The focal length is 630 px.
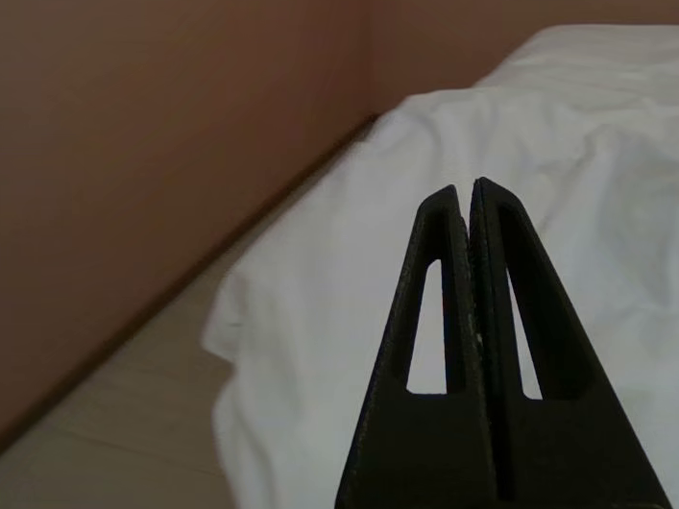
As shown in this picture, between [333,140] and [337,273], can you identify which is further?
[333,140]

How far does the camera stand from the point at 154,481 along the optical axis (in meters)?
1.169

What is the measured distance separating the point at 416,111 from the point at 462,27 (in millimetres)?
2020

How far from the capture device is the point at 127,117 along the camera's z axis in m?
1.421

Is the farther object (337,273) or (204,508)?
(204,508)

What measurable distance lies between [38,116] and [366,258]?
3.012 feet

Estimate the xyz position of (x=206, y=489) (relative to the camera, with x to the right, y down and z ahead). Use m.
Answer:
(-0.229, 0.412, 1.146)

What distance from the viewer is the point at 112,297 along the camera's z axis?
4.829 ft

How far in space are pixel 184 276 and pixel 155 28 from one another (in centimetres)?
62.5

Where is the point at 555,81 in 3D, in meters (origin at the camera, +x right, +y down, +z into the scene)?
(0.427, -0.343, 1.182)

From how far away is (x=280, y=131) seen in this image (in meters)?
2.055

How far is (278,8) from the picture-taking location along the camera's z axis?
6.296ft

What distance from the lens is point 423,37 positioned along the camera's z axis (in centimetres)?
257.1

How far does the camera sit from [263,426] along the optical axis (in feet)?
1.517

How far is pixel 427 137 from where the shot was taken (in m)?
0.640

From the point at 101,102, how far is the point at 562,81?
37.12 inches

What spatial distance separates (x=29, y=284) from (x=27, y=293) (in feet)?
0.054

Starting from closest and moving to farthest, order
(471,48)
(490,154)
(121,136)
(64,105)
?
(490,154) < (64,105) < (121,136) < (471,48)

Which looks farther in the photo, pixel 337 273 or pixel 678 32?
pixel 678 32

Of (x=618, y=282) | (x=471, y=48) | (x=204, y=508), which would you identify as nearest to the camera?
(x=618, y=282)

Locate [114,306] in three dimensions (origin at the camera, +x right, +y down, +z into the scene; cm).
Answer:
(-50.2, 11.6, 148.3)

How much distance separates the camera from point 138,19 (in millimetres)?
1401

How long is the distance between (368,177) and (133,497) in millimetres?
825
